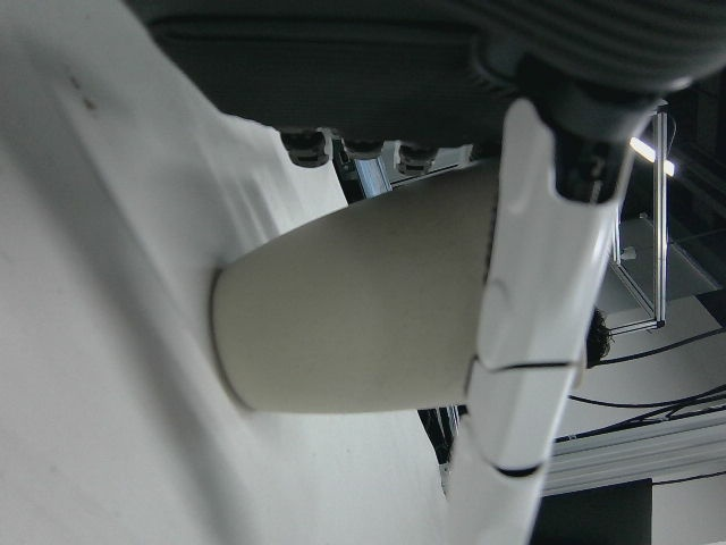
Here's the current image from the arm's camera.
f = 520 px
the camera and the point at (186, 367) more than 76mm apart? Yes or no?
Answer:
yes
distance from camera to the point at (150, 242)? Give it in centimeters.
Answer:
14.4
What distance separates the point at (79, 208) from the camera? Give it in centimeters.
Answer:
11.9
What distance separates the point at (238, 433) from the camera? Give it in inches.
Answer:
6.6
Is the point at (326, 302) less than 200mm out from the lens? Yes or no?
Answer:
yes
